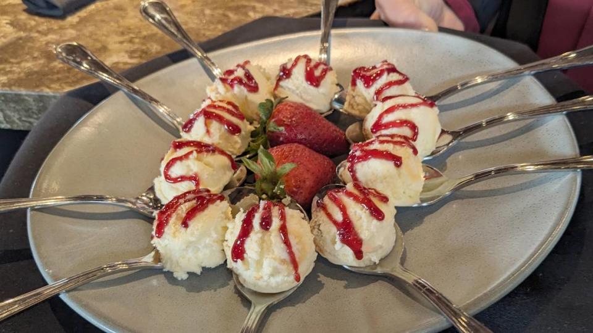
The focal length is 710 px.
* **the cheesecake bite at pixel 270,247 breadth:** 1.7 inches.
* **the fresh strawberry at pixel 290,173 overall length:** 1.9 inches.
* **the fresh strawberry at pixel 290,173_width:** 1.2 inches.
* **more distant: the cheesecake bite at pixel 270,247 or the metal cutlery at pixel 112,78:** The metal cutlery.
